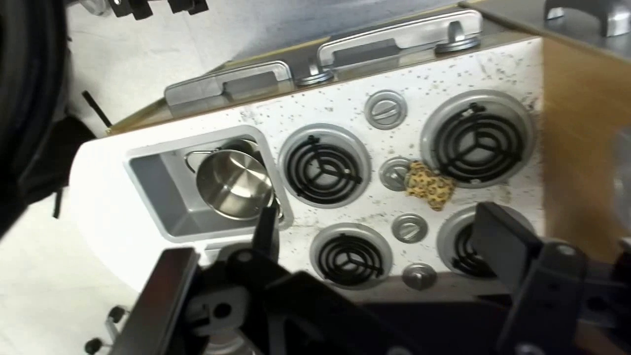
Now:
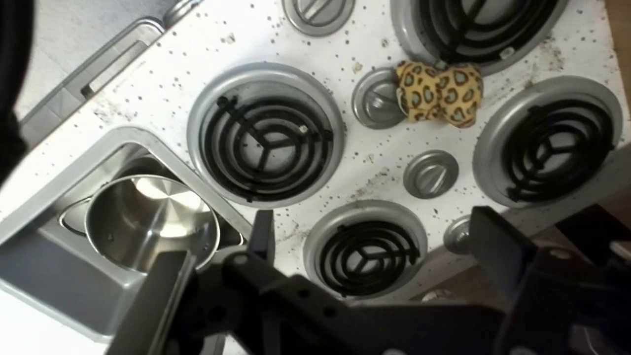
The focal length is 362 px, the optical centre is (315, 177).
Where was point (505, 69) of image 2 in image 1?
[473, 189]
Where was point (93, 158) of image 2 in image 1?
[227, 136]
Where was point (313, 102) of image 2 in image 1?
[359, 159]
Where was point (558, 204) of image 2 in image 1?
[481, 282]
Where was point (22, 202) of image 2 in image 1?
[176, 140]
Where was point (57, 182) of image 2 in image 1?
[201, 139]
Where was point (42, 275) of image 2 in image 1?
[153, 182]
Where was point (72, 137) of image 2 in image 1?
[222, 120]
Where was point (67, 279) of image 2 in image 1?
[164, 191]
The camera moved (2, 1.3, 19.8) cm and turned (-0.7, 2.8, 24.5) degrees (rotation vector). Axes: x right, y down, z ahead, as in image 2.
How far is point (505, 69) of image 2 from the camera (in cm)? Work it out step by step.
Same point in image 1: (473, 189)
Lens distortion: small
With the camera's turn undone = (473, 189) rotated by (0.7, -2.8, -24.5) degrees = (443, 123)
Disparity in x = 443 - 505 = -62 px
Pixels from centre = 443 - 315 = 128 px
Depth = (focal length * move right - pixels from centre * move ahead) / disparity = (362 * 2 - 128 * 19.8) / (-62) = (724 - 2534.4) / (-62) = -1810.4 / (-62) = 29.2 cm
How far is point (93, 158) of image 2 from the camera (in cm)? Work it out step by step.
Same point in image 1: (227, 136)
Lens distortion: small
With the camera's turn undone = (227, 136) rotated by (0.7, -2.8, -24.5) degrees = (198, 176)
Disparity in x = 198 - 93 = 105 px
Pixels from centre = 198 - 315 = -117 px
Depth = (focal length * move right - pixels from centre * move ahead) / disparity = (362 * 2 - (-117) * 19.8) / 105 = (724 - (-2316.6)) / 105 = 3040.6 / 105 = 29.0 cm
